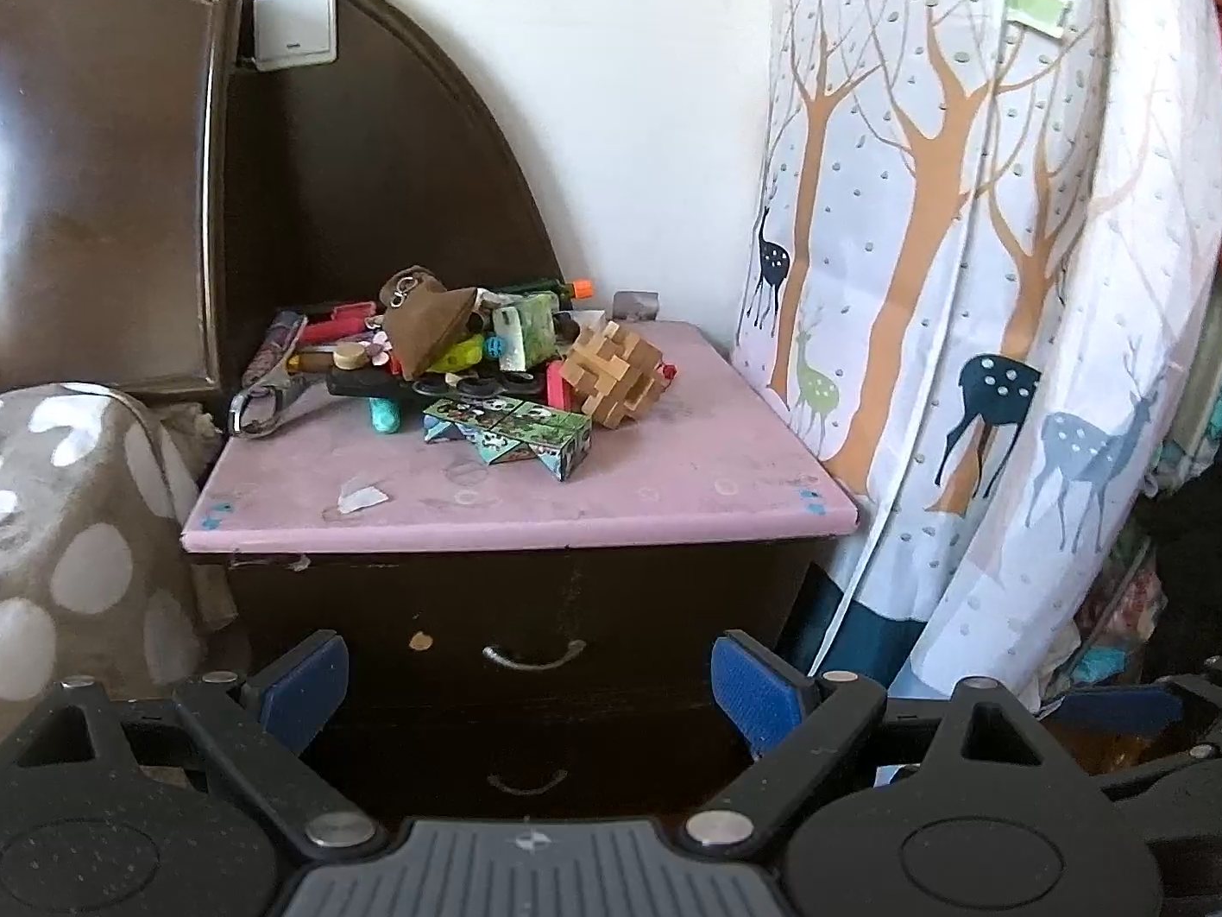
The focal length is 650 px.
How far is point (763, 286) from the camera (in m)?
0.550
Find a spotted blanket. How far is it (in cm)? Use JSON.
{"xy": [59, 495], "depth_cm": 35.9}
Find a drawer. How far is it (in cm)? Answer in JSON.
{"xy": [505, 627], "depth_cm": 44.8}
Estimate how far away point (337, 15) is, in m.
0.481
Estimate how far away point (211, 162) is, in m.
0.440
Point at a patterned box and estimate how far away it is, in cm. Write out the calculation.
Location: (505, 428)
Endpoints: (424, 413), (588, 450)
Apparent span = √((588 - 424)² + (450 - 413)²) = 168 px
Physical span ≈ 11.9 cm
Distance = focal length × physical span / apparent span = 650 × 11.9 / 168 = 46.0 cm
